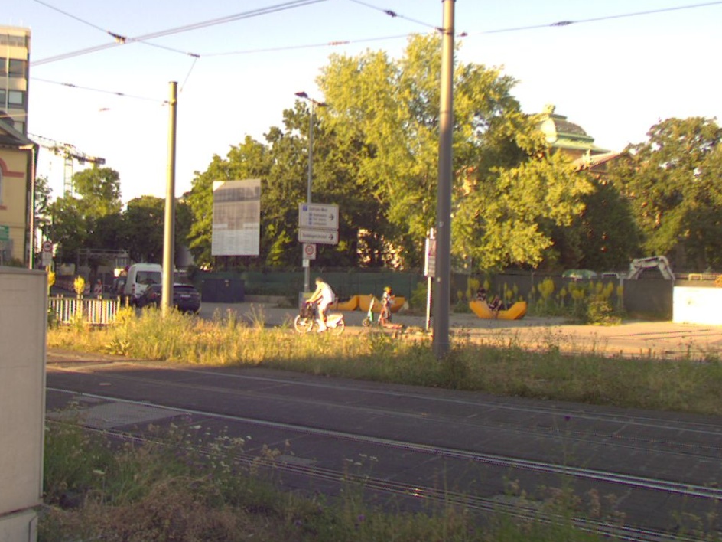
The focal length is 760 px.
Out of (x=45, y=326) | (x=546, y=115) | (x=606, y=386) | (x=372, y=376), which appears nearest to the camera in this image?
(x=45, y=326)

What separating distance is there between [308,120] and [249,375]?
194 feet

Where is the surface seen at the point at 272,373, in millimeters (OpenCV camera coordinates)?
(-1442, 1622, 12375)

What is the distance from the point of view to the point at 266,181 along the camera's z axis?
6674 cm

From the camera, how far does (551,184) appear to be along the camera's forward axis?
60235 mm

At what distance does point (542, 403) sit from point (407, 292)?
4220 centimetres

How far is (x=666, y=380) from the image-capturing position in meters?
12.2

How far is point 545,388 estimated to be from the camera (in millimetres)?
10883

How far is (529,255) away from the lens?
62576 mm

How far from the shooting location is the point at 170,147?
19.0 m

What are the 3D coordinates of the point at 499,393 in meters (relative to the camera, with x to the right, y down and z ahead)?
(1.85, 1.64, 11.11)

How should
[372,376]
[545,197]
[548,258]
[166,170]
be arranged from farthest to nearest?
[548,258] → [545,197] → [166,170] → [372,376]

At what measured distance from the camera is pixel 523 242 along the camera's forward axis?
61.3 metres

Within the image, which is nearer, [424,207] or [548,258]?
[424,207]

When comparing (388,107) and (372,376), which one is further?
(388,107)

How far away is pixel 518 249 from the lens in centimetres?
6137

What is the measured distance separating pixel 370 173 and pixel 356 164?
616cm

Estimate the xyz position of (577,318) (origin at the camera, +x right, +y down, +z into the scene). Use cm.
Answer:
(1048, 230, 4056)

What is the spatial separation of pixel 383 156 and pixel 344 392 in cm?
5186

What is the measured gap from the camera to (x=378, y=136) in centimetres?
5921

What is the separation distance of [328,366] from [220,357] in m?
2.47

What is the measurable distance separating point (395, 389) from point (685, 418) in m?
3.51

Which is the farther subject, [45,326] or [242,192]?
[242,192]
